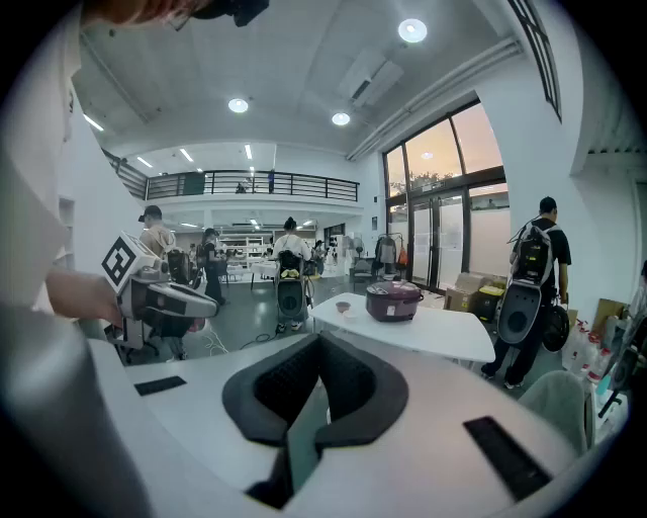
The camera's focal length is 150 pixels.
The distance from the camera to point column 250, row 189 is 4.355 m.
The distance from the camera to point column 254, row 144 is 4.012 m.
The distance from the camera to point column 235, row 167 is 4.290 m.
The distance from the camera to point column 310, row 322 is 2.313 m.
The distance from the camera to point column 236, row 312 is 2.531 m.
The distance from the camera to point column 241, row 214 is 4.644 m.
